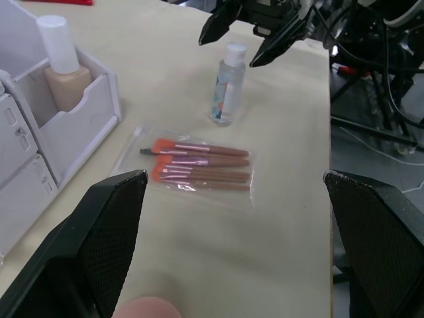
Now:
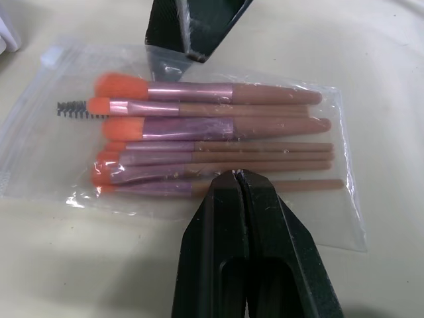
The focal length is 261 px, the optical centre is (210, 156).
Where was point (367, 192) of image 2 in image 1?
[259, 191]
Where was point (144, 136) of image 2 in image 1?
[173, 162]
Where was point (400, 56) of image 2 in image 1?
[299, 137]
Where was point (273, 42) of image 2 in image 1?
[236, 125]
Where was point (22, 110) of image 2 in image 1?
[125, 148]
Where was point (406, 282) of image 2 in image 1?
[264, 221]
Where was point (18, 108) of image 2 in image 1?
[123, 147]
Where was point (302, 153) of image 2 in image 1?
[235, 174]
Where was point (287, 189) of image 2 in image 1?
[226, 186]
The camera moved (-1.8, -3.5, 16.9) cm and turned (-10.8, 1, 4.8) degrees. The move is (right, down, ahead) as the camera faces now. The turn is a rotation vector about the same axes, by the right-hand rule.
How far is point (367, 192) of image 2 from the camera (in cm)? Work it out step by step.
Match in image 1: (259, 191)
Lens distortion: small
With the camera's turn undone = (259, 191) rotated by (10.8, -1, -4.8) degrees = (255, 138)
Parallax in x = 255 − 367 = -112 px
Pixels from centre = 255 − 210 = 45 px
Depth = (focal length × move right − pixels from centre × move ahead) / parallax = (261 × (-1.8) − 45 × 16.9) / (-112) = (-469.8 − 760.5) / (-112) = -1230.3 / (-112) = 11.0 cm
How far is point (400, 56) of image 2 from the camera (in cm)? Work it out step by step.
Match in image 1: (299, 137)
Lens distortion: too large to triangulate
Depth by eye ≈ 16.9 cm
